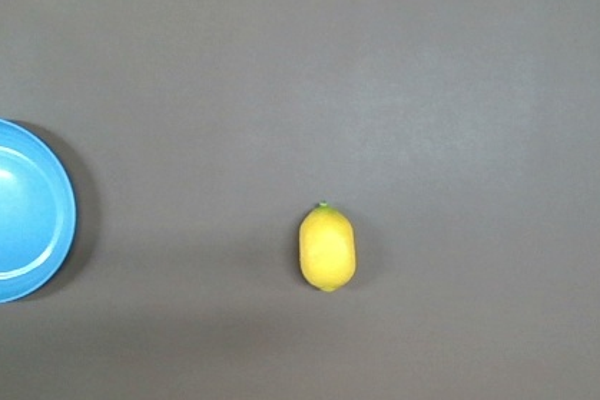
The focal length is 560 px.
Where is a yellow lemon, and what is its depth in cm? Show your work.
Location: (327, 231)
Edge pixels: (327, 204), (327, 291)
Apparent span = 291 − 204 = 87 px
True span ≈ 9.0 cm
Depth = focal length × true span / apparent span = 560 × 9.0 / 87 = 57.9 cm
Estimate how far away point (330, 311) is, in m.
0.618
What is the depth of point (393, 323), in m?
0.621
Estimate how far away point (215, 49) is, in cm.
59.0
